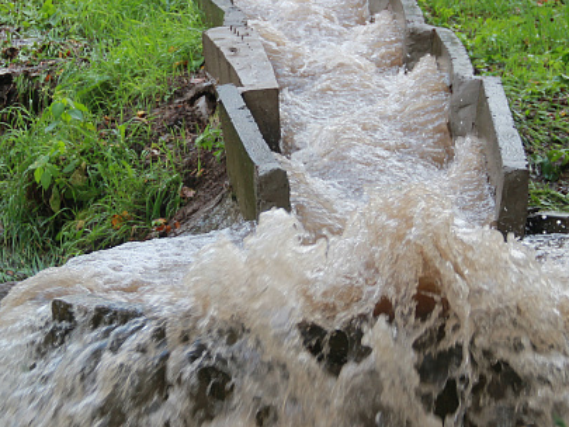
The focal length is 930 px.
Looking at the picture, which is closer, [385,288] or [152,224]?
[385,288]

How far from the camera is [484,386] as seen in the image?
3.16 meters

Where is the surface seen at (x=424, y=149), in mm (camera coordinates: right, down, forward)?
(792, -360, 5236)

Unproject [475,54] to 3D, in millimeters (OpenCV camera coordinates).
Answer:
(1381, -1152, 6717)

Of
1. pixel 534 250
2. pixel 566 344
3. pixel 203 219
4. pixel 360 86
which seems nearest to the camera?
pixel 566 344

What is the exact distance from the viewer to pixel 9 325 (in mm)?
3823

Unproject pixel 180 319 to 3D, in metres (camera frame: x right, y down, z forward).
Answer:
(-0.38, 0.39, 3.40)

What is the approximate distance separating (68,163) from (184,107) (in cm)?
86

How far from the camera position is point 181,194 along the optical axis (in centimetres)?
535

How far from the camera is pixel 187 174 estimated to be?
18.0 feet

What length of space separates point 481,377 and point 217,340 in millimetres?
931

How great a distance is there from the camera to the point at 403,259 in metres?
3.39

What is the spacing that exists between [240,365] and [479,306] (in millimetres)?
867

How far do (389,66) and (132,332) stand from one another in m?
3.47

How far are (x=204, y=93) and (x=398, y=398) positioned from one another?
327 centimetres

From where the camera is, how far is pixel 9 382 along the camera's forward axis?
366 cm

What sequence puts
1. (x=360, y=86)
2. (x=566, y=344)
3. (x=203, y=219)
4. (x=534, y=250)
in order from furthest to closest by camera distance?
(x=360, y=86), (x=203, y=219), (x=534, y=250), (x=566, y=344)

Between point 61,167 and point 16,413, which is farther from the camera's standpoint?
point 61,167

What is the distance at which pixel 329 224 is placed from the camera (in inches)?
175

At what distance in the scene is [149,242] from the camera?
4.61 m

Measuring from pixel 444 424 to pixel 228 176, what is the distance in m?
2.35

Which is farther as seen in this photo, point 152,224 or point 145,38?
point 145,38

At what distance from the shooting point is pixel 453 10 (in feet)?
24.3
